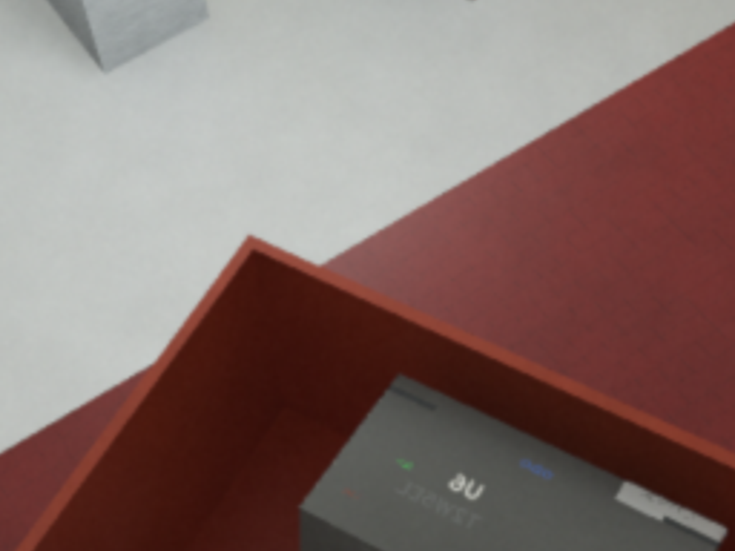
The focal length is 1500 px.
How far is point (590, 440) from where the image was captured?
0.73m

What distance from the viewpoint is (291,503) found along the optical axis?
864mm

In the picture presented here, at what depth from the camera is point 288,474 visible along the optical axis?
2.870ft

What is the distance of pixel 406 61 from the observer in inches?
82.10
